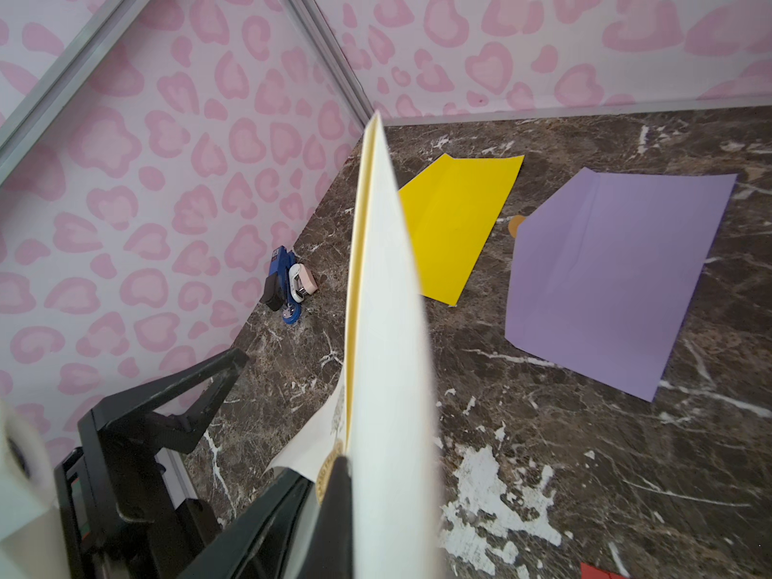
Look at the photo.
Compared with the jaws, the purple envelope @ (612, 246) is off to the right.
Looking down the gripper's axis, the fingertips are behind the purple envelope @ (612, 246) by 10.3in.
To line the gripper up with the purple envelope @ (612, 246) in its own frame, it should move 10.7in right and 1.0in down.
